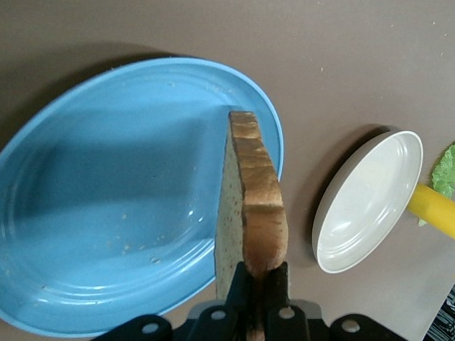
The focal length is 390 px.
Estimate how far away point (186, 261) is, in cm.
31.0
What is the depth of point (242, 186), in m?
0.142
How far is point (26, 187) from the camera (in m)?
0.203
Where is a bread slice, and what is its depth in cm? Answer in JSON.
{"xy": [255, 209], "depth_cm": 13.3}
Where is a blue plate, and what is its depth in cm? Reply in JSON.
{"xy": [94, 214], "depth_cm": 23.9}
